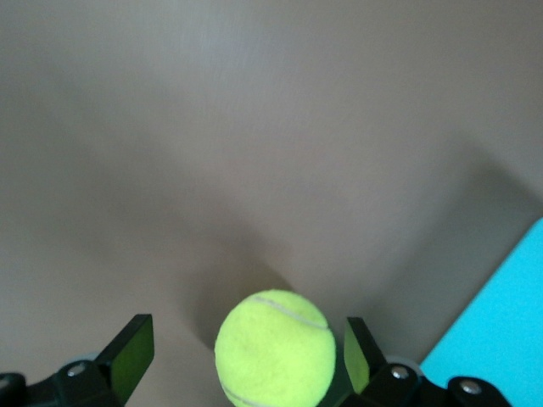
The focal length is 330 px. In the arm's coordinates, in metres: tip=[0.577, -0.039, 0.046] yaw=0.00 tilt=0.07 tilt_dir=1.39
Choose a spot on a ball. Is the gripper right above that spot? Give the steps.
Ball: pixel (276, 348)
Where the gripper would land: (251, 324)
Gap right in the picture: about 0.012 m
Gap up in the picture: about -0.007 m
Picture right, in the arm's axes = (cos(yaw), sin(yaw)) = (cos(0.00), sin(0.00)) = (1.000, 0.000)
Picture up, in the arm's axes = (-sin(yaw), cos(yaw)) = (0.000, 1.000)
Move = gap right * picture right + gap up * picture up = 0.012 * (1.000, 0.000) + (-0.007) * (0.000, 1.000) = (0.012, -0.007) m
New position = tip + move = (0.577, -0.039) + (0.012, -0.007) = (0.589, -0.046) m
Distance to move = sqrt(0.012^2 + (-0.007)^2) = 0.014 m
Lined up (within 0.02 m)? 0.014 < 0.02, so yes
